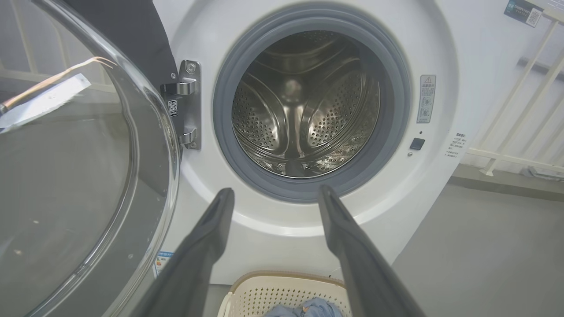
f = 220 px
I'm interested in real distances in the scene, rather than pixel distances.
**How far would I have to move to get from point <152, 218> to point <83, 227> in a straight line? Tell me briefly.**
That's roughly 9.1 cm.

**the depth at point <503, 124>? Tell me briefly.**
Roughly 129.2 cm.

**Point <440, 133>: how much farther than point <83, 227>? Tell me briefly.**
15.2 cm more distance.

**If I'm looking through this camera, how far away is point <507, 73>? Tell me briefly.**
32.2 cm, roughly.

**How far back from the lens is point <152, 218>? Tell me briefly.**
21.0 cm, roughly.

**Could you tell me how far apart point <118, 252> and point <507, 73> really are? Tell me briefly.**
Roughly 59.3 cm.

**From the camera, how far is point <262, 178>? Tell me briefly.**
It's roughly 41.4 cm from the lens.

